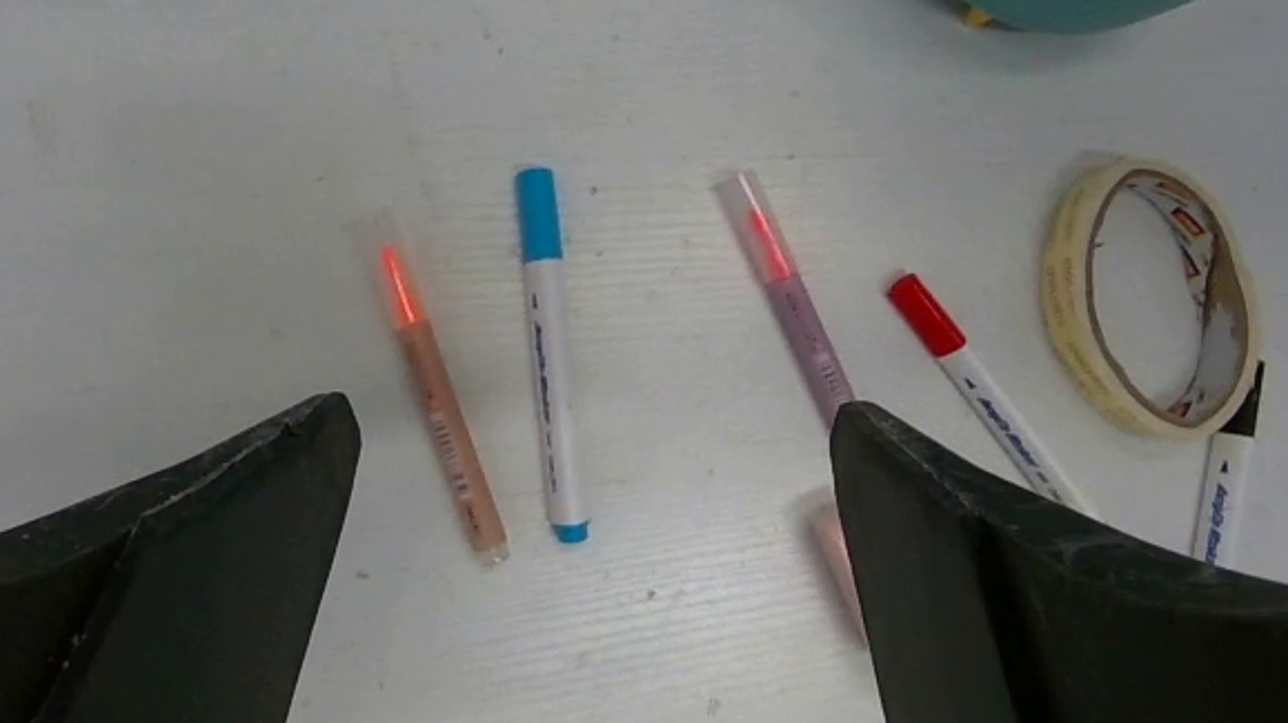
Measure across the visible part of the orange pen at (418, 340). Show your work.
Actual span: about 12.0 cm
Endpoints: (374, 215), (495, 561)
Span in the image = sqrt((495 - 374)^2 + (561 - 215)^2) = 367 px
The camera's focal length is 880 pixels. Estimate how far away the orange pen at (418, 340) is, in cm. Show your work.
Depth = focal length * actual span / span in the image = 880 * 12.0 / 367 = 28.8 cm
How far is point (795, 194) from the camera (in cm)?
31.0
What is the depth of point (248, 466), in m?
0.110
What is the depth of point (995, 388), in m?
0.314
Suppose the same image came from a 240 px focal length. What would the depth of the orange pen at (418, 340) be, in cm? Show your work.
Depth = focal length * actual span / span in the image = 240 * 12.0 / 367 = 7.8 cm
